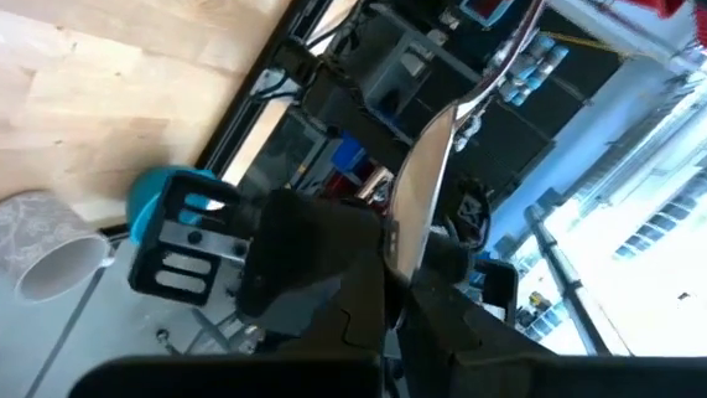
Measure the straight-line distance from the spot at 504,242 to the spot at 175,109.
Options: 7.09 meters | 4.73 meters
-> 4.73 meters
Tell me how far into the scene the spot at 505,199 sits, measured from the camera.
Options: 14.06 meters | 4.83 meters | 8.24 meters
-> 4.83 meters
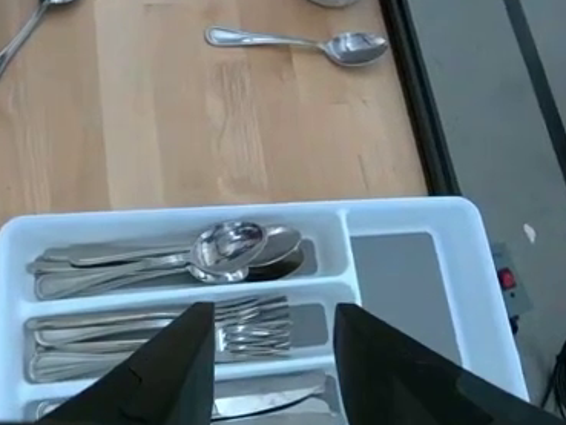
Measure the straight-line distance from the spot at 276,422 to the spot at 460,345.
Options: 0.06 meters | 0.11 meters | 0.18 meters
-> 0.18 meters
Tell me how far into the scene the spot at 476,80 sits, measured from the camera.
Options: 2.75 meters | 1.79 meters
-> 1.79 meters
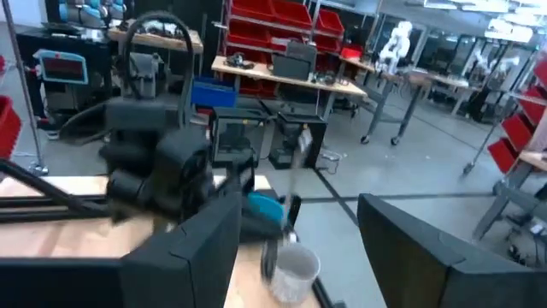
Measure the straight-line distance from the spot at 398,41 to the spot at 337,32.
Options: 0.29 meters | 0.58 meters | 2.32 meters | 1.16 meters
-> 1.16 meters
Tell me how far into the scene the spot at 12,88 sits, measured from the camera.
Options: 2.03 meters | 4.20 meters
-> 2.03 meters
